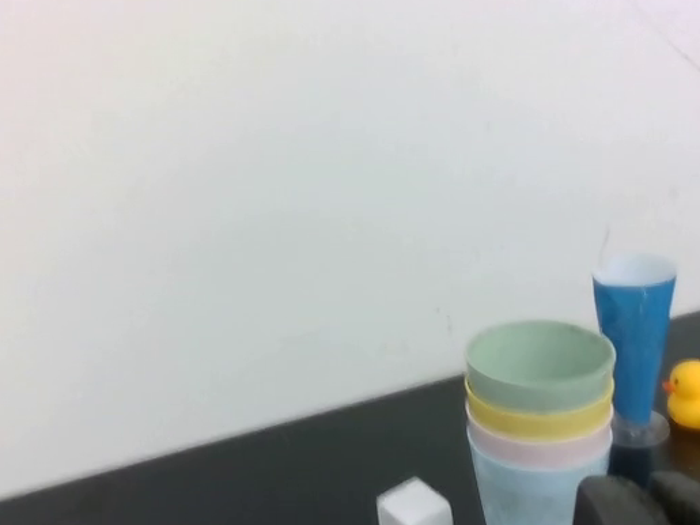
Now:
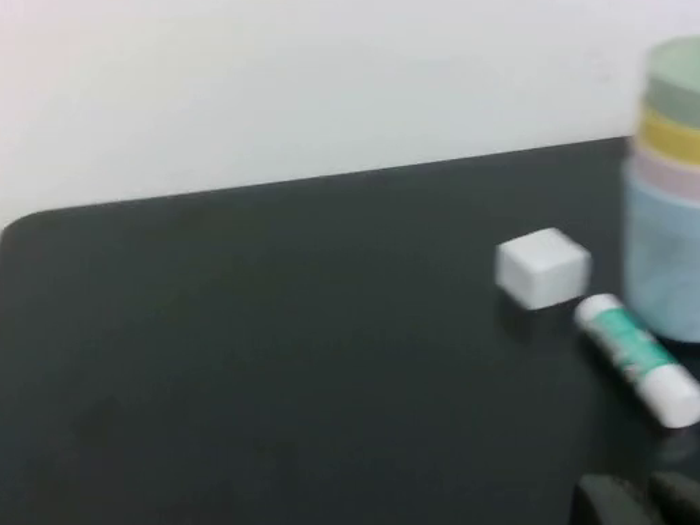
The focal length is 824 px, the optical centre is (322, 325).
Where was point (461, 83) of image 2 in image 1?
[328, 346]
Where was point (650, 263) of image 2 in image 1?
[500, 513]
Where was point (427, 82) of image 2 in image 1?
[299, 349]
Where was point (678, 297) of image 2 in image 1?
out of view
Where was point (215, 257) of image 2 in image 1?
out of view
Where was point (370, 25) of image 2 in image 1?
[243, 311]
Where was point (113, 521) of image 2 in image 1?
out of view
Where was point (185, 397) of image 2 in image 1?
out of view
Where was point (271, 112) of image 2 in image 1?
[163, 391]
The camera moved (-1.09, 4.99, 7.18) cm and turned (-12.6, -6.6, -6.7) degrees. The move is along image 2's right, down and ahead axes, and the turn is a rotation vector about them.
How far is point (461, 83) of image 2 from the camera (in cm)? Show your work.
In image 1: (328, 346)
Lens distortion: small
With the camera's turn undone = (328, 346) rotated by (12.6, 6.6, 6.7) degrees = (433, 169)
Disparity in y = 169 - 83 = 86 px
Pixels from centre = 169 - 325 = -156 px
Depth = (focal length · move down - pixels from centre · move ahead) / disparity = (824 · 4.99 - (-156) · 7.18) / 86 = (4111.76 - (-1120.08)) / 86 = 5231.84 / 86 = 60.8 cm
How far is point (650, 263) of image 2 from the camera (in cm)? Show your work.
In image 1: (500, 513)
Lens distortion: small
With the camera's turn undone = (500, 513) rotated by (12.6, 6.6, 6.7) degrees = (583, 357)
Disparity in y = 357 - 263 = 94 px
Pixels from centre = 357 - 325 = 32 px
Depth = (focal length · move down - pixels from centre · move ahead) / disparity = (824 · 4.99 - 32 · 7.18) / 94 = (4111.76 - 229.76) / 94 = 3882 / 94 = 41.3 cm
